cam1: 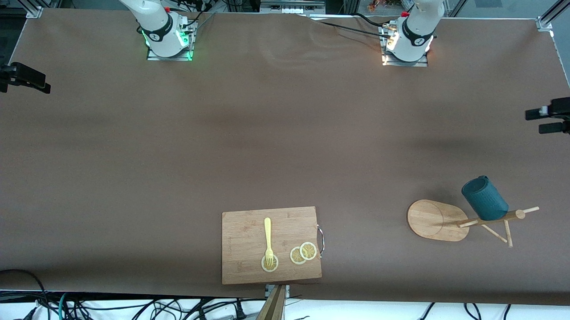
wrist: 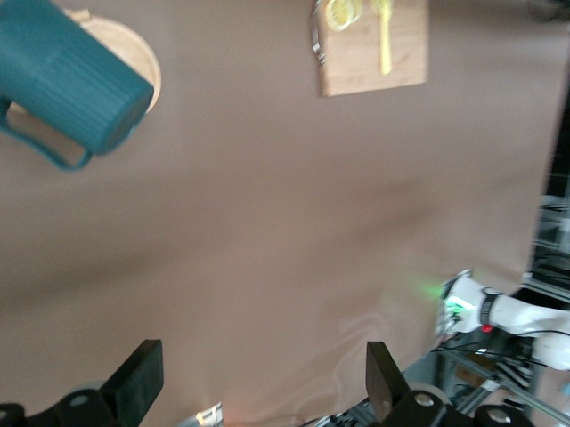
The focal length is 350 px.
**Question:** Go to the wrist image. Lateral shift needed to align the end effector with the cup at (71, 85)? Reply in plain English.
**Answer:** Looks like 0.208 m left.

